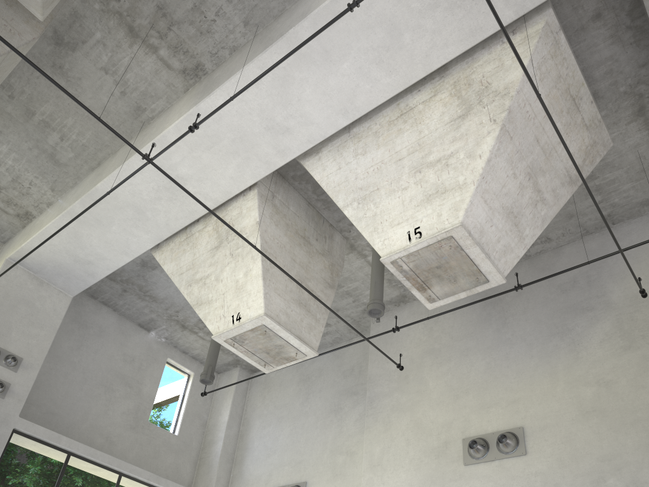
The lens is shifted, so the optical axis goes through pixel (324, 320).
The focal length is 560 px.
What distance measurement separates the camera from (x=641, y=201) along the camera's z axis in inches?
354

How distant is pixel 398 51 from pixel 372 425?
21.5 ft

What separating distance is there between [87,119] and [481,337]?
7.53 m

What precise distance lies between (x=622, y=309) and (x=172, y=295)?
8790 mm

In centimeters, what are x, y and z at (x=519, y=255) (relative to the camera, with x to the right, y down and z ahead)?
(245, -82, 701)

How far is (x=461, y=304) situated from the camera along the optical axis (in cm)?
1076

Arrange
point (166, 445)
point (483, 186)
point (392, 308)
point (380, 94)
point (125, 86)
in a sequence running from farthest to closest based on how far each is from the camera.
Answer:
point (166, 445) → point (392, 308) → point (125, 86) → point (380, 94) → point (483, 186)

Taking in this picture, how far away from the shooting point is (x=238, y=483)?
1292 cm

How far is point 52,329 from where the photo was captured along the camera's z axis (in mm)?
10829

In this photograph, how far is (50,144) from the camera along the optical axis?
9.21m

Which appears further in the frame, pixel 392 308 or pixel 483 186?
pixel 392 308

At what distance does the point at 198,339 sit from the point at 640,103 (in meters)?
10.2

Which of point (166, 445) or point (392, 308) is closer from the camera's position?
point (392, 308)

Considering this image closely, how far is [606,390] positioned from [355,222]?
444 cm

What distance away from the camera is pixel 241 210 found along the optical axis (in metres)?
8.73

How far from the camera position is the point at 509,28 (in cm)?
650

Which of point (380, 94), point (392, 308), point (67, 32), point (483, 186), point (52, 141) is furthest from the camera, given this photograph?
point (392, 308)

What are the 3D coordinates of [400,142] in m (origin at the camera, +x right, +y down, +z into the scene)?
(0.97, -2.27, 7.11)

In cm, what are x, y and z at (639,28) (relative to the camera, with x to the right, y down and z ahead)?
(389, -361, 687)

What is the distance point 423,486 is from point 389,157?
533 cm

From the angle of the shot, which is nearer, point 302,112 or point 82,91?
point 302,112

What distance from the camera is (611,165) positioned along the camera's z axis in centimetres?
851

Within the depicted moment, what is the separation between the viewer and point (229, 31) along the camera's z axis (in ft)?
24.2
